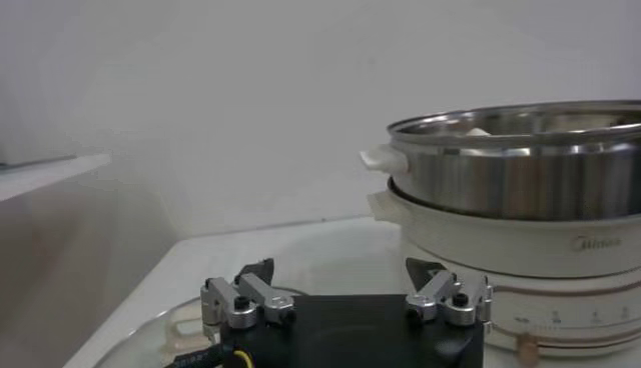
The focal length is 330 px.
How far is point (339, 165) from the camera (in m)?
0.70
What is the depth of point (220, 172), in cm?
69.1
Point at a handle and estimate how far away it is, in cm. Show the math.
Position in the image: (382, 159)
Edge pixels: (361, 159), (407, 159)
Apparent span = 407 - 361 = 46 px
True span ~ 5.3 cm
Depth = focal length * true span / apparent span = 330 * 5.3 / 46 = 38.0 cm
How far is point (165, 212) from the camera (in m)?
0.71
